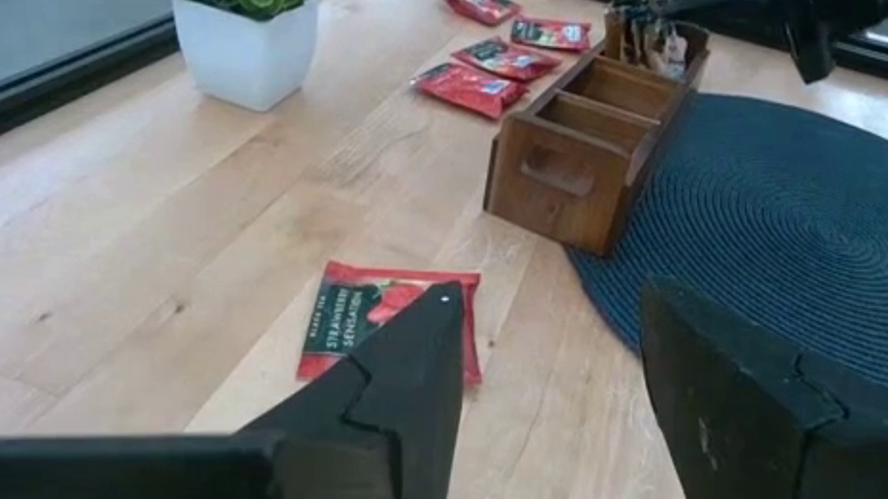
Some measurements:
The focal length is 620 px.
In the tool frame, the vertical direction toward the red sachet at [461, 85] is down.
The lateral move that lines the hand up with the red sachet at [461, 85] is 3.4 centimeters to the left.
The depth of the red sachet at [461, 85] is 47.1 centimeters.
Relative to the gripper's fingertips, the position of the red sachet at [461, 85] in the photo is higher.
